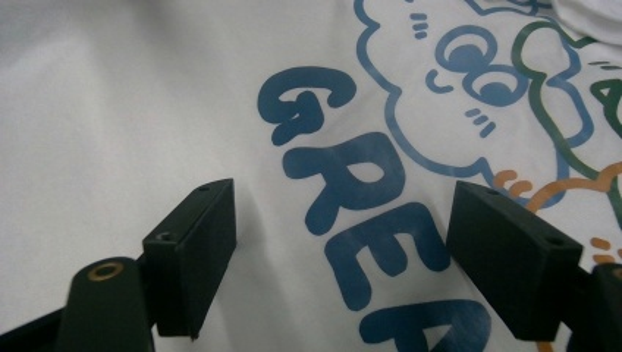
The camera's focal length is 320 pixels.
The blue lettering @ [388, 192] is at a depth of 10.9 centimetres.
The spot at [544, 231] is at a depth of 6.4 centimetres.
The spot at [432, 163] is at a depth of 11.3 centimetres.
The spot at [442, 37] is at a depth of 13.6 centimetres.
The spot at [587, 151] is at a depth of 11.2 centimetres.
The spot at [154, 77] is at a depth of 13.0 centimetres.
